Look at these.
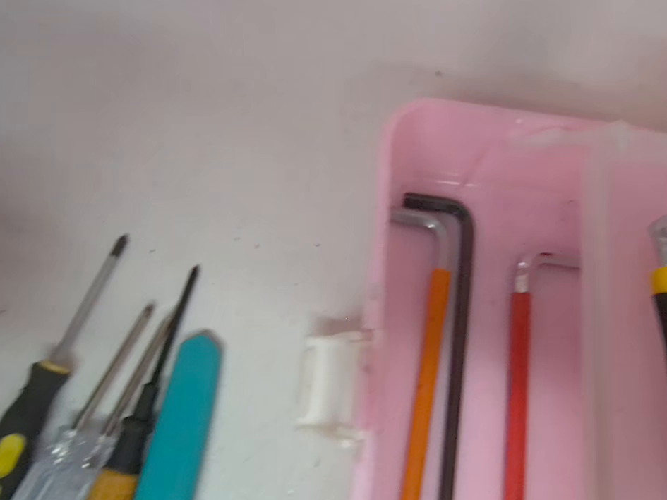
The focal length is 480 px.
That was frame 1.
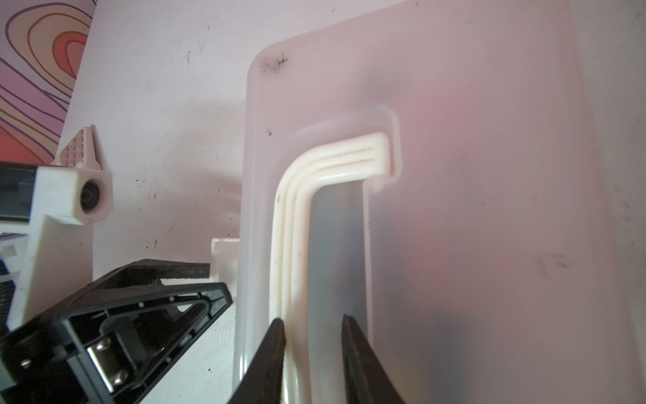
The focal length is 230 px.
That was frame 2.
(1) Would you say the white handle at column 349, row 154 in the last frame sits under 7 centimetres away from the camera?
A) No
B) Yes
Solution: A) No
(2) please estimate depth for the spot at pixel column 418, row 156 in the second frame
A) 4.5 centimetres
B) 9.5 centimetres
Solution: B) 9.5 centimetres
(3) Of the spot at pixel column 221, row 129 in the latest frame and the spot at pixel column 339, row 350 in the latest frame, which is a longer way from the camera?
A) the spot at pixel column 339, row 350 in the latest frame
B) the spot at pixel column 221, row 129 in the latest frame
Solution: B) the spot at pixel column 221, row 129 in the latest frame
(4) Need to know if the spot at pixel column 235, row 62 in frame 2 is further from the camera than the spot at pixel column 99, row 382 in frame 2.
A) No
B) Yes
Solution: B) Yes
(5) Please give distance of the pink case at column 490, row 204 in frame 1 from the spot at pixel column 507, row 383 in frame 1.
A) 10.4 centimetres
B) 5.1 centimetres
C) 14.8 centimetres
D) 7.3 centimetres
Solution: A) 10.4 centimetres
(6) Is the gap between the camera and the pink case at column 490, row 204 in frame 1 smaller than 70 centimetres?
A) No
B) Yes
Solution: B) Yes
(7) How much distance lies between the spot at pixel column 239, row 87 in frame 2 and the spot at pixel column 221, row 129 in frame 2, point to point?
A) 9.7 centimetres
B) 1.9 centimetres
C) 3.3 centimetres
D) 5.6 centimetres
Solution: D) 5.6 centimetres
